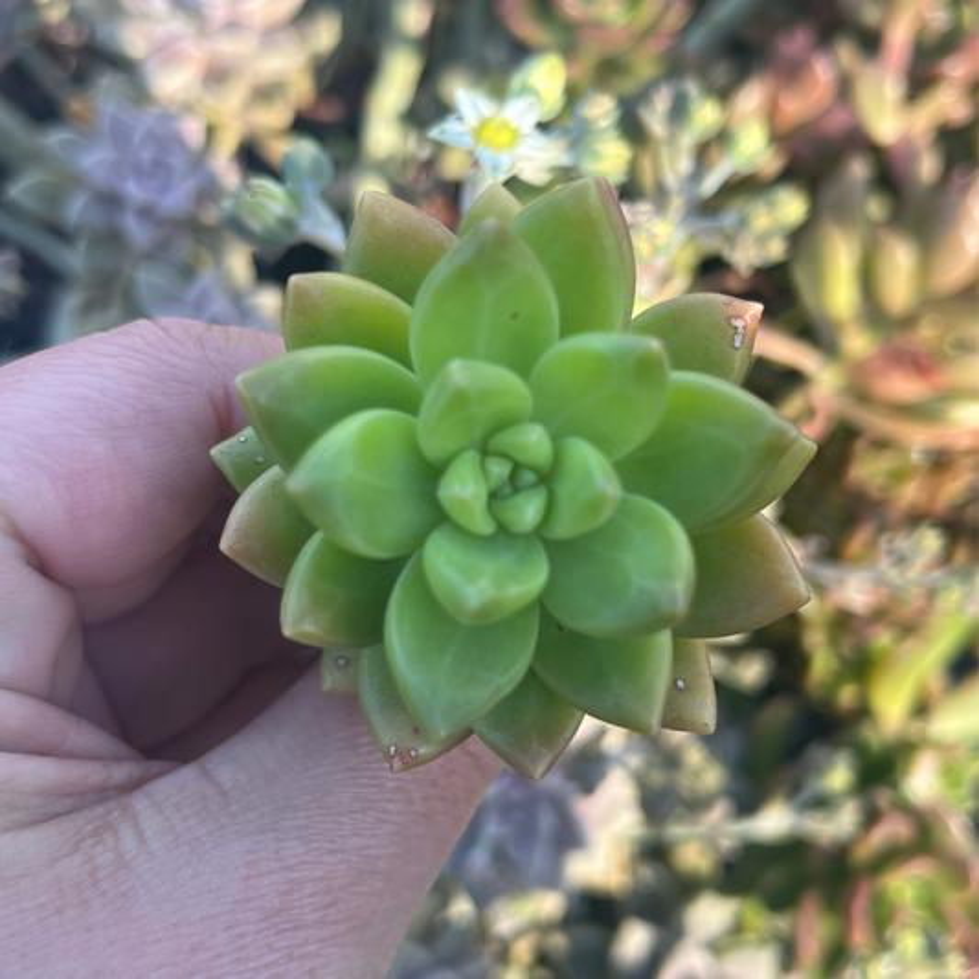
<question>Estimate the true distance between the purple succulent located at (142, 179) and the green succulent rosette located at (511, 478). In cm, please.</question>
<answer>I get 13.6 centimetres.</answer>
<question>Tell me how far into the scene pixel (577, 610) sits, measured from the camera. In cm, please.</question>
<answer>That's 10.8 centimetres.</answer>
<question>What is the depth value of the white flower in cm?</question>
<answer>15.8 centimetres from the camera.</answer>
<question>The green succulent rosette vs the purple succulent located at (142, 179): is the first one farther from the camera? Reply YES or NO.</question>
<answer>NO</answer>
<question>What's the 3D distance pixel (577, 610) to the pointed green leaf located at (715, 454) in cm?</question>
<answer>About 1.8 centimetres, straight-line.</answer>
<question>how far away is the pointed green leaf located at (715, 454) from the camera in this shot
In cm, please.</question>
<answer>It's roughly 10.8 centimetres from the lens.</answer>
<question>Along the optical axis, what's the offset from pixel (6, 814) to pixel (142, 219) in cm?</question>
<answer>By about 10.4 centimetres.</answer>
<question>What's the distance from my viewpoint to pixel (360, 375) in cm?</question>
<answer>I'd estimate 11.0 centimetres.</answer>
